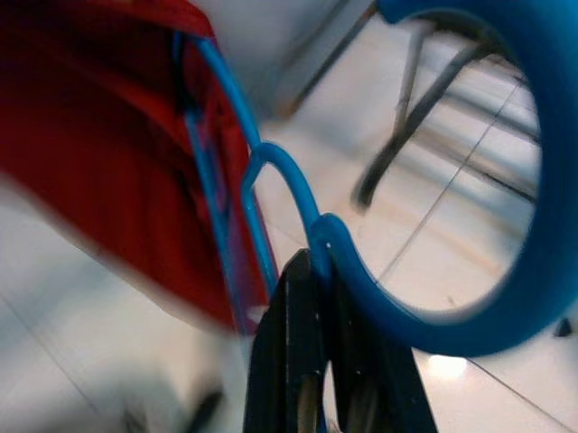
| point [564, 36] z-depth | 0.082 m |
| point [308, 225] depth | 0.094 m |
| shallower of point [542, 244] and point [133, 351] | point [542, 244] |
